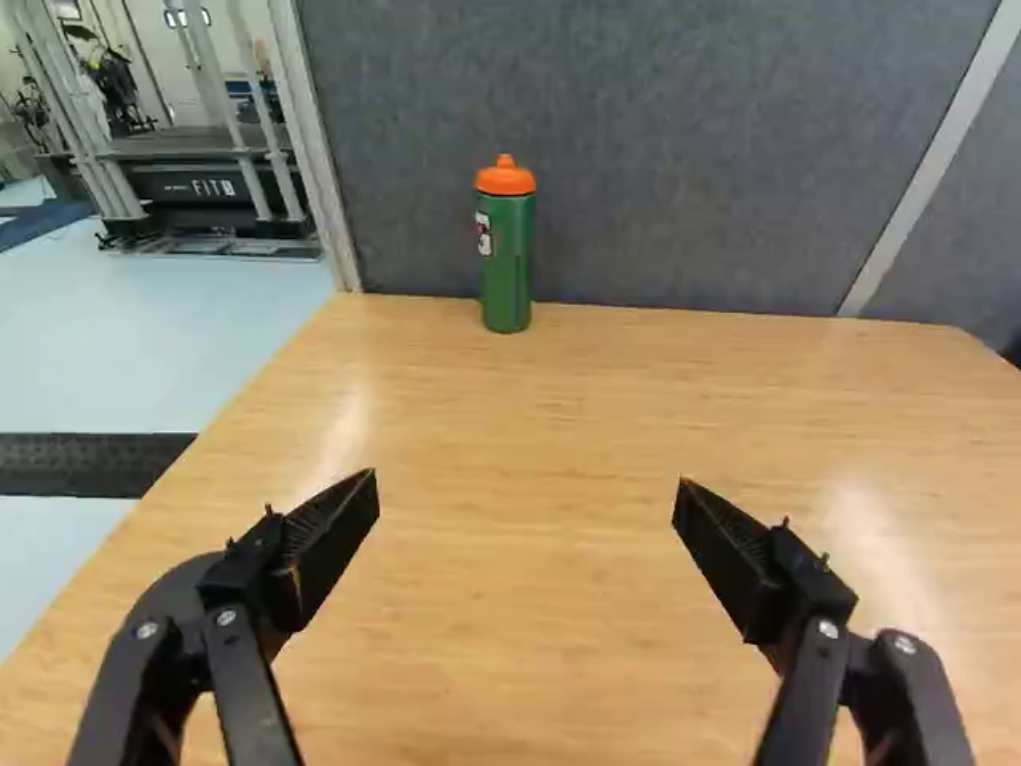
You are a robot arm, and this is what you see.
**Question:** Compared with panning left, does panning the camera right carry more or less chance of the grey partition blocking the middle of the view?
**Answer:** More.

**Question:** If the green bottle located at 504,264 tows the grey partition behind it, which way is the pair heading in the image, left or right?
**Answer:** Left.

